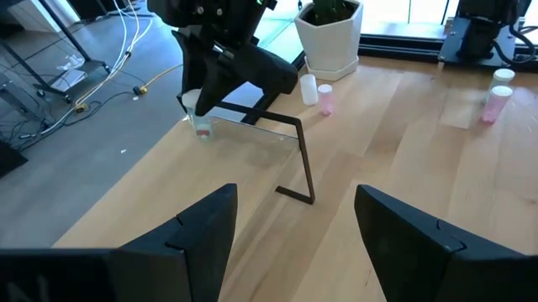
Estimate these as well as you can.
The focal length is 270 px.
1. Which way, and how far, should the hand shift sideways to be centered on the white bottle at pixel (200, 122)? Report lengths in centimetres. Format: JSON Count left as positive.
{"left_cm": 10.1}
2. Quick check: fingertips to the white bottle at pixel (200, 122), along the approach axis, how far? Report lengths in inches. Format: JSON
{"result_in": 9.4}
